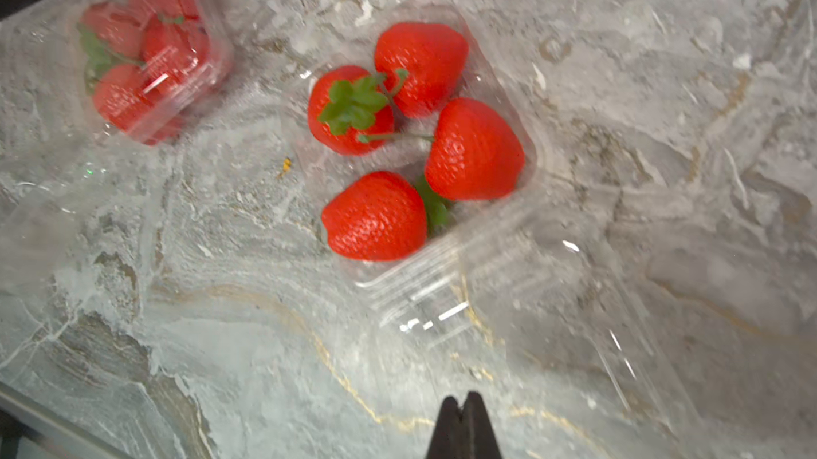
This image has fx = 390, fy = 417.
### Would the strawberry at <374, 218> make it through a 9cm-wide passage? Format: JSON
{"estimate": true}

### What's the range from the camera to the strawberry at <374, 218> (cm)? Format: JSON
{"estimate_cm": 16.0}

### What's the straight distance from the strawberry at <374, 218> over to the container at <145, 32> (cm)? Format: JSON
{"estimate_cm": 18.1}

